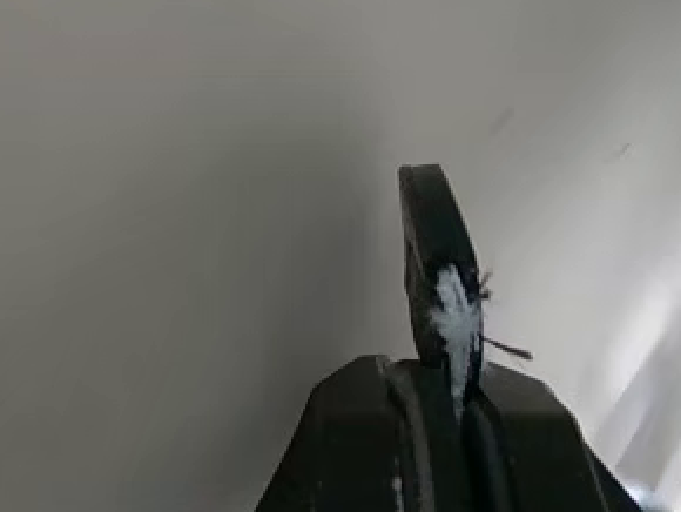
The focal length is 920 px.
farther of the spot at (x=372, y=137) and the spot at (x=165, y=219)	spot at (x=372, y=137)
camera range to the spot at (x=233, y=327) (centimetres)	9
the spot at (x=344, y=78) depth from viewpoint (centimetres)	10
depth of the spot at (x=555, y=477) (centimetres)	7
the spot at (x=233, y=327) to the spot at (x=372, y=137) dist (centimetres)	3
